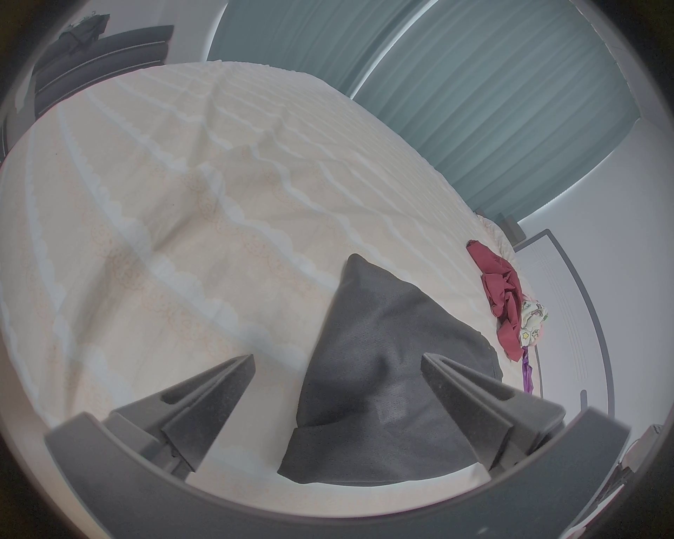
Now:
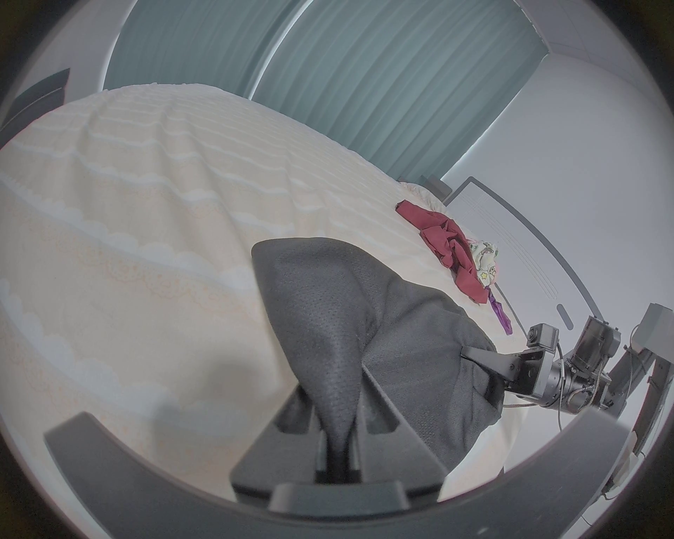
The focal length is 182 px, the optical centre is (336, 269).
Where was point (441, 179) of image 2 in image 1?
[518, 223]
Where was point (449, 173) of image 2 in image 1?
[527, 218]
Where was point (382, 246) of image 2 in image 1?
[446, 282]
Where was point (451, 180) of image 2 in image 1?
[528, 227]
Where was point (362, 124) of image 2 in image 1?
[454, 147]
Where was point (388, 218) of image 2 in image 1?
[458, 255]
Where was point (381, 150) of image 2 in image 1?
[466, 177]
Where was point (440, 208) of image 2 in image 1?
[509, 254]
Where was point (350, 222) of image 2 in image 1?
[427, 254]
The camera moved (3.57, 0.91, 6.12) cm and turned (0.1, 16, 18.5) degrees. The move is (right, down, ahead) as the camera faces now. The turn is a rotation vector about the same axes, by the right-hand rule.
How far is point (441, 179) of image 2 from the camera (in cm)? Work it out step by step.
In image 1: (518, 223)
Lens distortion: too large to triangulate
Depth by eye ≈ 154.8 cm
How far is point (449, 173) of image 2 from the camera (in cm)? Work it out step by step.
In image 1: (527, 218)
Lens distortion: too large to triangulate
Depth by eye ≈ 147.6 cm
